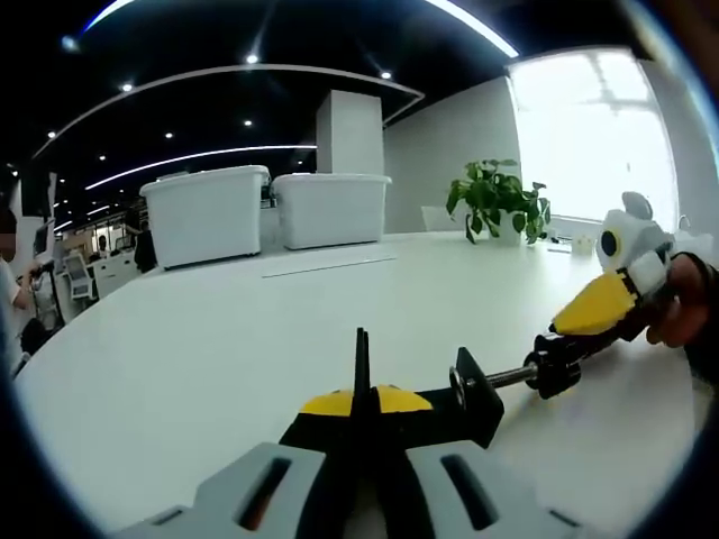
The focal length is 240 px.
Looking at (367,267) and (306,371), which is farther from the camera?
(367,267)

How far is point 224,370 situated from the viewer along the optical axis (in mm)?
145

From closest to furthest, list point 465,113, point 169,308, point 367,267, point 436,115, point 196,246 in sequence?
point 169,308 < point 367,267 < point 196,246 < point 465,113 < point 436,115

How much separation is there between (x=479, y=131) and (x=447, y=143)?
1.921 ft

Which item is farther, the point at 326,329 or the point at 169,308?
the point at 169,308

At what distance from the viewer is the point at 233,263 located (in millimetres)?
591

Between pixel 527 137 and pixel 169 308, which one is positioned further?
pixel 527 137

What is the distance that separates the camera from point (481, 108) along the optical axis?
212.1cm

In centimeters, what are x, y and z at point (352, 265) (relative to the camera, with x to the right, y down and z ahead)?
(-2.9, -1.7, 49.1)

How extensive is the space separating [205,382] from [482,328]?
236mm

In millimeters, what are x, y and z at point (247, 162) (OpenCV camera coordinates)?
(-2676, -2516, 4426)

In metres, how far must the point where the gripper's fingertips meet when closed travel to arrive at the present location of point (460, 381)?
0.056

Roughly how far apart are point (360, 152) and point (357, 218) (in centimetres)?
243.1

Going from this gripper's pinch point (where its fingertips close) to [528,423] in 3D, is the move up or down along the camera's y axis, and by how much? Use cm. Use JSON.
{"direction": "down", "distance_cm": 2.9}

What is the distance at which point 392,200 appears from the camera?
4265 mm

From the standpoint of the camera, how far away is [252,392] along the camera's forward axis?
125 mm

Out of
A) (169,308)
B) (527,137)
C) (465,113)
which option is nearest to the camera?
(169,308)

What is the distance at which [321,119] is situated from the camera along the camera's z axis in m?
2.846

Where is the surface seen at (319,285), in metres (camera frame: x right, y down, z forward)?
(-0.071, 0.018, 0.354)

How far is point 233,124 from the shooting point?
309.4 centimetres

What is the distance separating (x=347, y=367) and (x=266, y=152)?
5.642 meters

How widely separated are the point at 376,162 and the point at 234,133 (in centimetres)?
296.7

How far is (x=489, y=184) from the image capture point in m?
0.690

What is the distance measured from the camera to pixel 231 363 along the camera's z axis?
154mm

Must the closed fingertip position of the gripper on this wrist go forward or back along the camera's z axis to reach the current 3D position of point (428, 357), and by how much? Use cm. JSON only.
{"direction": "forward", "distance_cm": 3.8}

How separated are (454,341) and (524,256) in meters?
0.495

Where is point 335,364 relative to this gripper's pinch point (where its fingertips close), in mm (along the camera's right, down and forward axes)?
(-20, 15, 36)
